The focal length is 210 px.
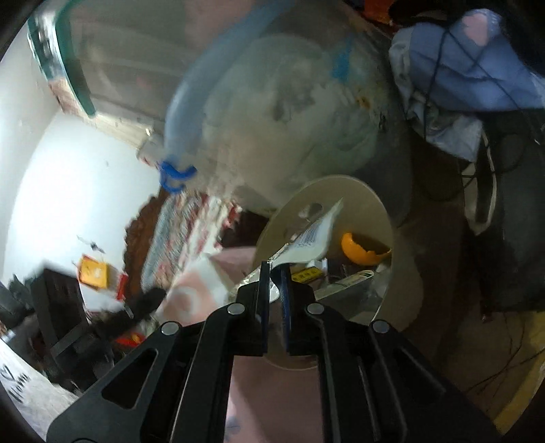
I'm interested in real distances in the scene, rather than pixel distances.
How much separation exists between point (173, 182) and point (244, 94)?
26.5cm

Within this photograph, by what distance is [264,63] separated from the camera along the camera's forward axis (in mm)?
163

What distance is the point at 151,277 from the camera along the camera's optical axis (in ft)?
5.994

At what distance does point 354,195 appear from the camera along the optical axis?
0.723ft

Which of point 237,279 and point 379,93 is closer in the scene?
point 379,93

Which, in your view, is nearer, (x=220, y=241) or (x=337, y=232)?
(x=337, y=232)

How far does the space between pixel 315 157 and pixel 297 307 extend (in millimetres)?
190

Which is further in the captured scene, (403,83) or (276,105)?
(403,83)

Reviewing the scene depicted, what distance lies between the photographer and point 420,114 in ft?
0.994

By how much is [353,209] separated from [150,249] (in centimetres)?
231.8

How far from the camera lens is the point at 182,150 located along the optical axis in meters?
0.230

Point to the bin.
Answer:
(375,210)

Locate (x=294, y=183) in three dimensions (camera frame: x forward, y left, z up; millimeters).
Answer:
(289, -32, 50)

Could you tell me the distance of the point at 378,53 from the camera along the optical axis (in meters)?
0.288

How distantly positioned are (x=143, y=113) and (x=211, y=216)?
0.790 meters

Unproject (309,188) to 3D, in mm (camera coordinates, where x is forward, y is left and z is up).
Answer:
(266, -47, 40)

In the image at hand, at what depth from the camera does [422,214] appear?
0.312 meters

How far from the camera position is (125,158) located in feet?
6.871
